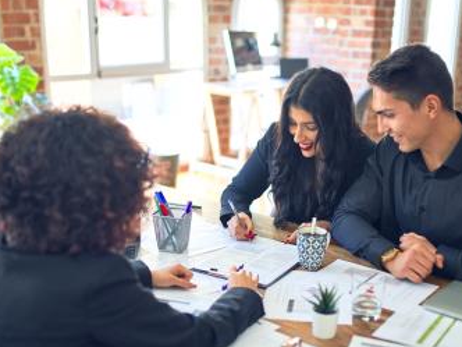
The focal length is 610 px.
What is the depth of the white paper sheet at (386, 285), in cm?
143.0
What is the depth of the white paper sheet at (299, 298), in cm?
134.8
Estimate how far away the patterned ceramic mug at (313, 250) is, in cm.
148.6
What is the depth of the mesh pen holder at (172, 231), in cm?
158.8
